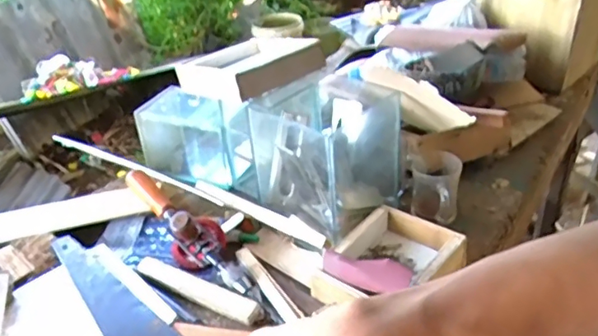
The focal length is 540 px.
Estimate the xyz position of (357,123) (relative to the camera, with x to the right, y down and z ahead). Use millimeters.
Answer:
(88, -68, 823)

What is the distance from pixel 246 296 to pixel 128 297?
15.0 centimetres

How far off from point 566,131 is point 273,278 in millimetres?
739

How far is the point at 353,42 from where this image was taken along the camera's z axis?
138.3 centimetres

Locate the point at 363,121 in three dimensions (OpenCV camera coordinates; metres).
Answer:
(0.098, -0.070, 0.822)

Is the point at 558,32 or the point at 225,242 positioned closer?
the point at 225,242

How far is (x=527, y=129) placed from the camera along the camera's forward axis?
3.298 ft

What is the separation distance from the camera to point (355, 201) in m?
0.781

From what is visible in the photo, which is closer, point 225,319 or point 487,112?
point 225,319

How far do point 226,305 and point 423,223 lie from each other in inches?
11.16

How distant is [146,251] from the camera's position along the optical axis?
811 millimetres

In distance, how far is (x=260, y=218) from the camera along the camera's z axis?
0.787 meters

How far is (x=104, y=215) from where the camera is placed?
867mm

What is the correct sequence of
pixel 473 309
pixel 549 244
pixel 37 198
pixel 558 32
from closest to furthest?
1. pixel 473 309
2. pixel 549 244
3. pixel 558 32
4. pixel 37 198

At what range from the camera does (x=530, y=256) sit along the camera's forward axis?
32.1cm

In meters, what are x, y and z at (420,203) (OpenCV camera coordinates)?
(0.179, 0.052, 0.801)

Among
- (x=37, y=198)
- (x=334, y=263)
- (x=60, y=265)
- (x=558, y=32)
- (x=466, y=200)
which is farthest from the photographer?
(x=37, y=198)

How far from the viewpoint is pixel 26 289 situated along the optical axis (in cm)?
71.8

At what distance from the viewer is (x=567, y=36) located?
1134 mm

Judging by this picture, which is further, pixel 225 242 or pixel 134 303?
pixel 225 242

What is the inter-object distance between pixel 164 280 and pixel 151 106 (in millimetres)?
332

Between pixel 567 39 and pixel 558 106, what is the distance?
0.169 metres

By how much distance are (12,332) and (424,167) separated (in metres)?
0.608
